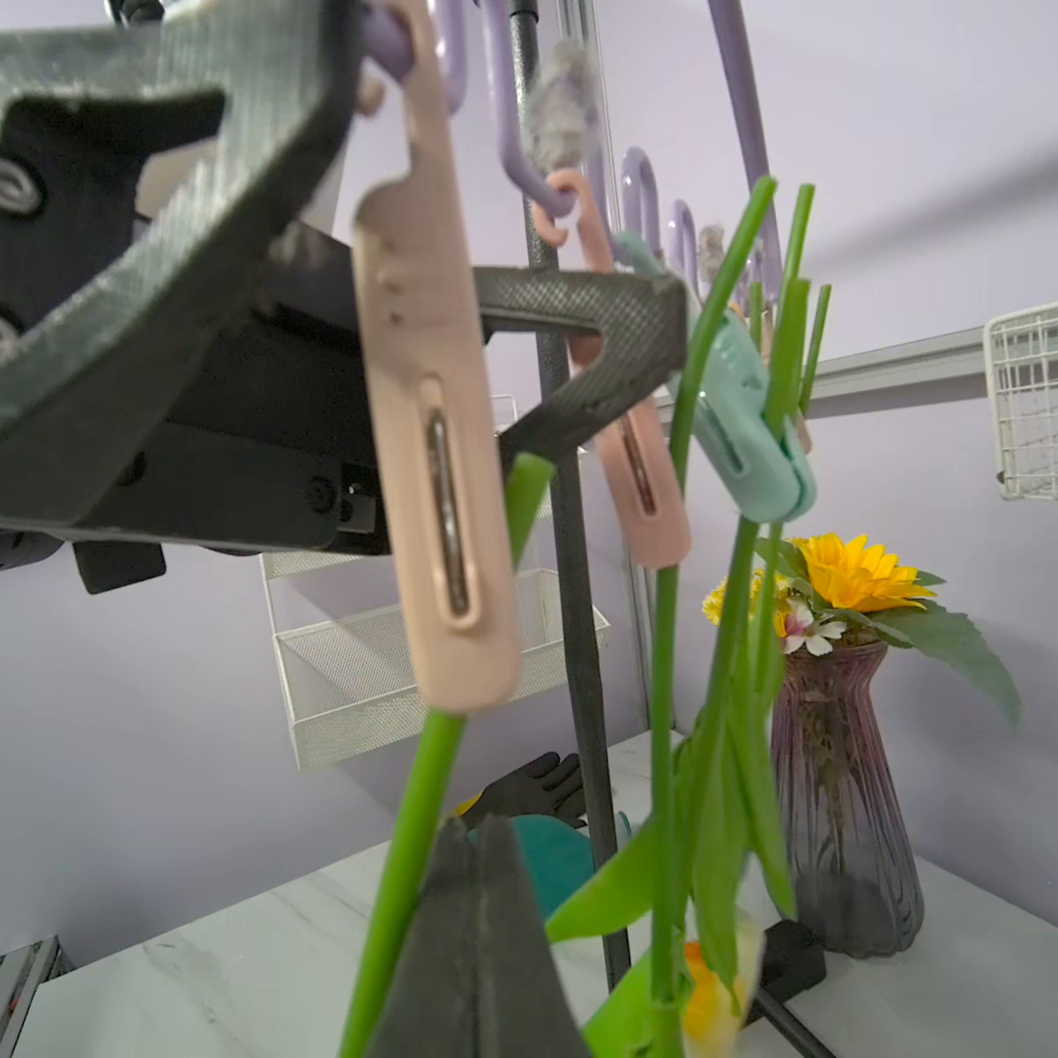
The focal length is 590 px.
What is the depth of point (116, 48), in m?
0.069
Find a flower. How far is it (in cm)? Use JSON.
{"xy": [859, 578], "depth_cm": 36.6}
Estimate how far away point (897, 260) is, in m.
0.464
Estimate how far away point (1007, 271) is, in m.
0.402
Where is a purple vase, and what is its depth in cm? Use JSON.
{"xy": [846, 839], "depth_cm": 42.1}
